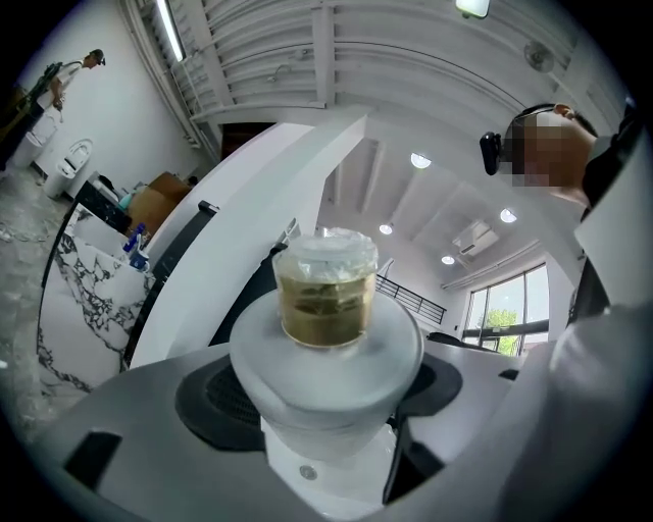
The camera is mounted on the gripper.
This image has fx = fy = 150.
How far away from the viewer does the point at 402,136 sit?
1.01 m
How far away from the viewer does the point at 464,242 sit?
3.93 m
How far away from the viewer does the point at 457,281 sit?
5.09 m
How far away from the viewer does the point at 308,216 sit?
2.91 m
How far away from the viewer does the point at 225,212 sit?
0.59 m
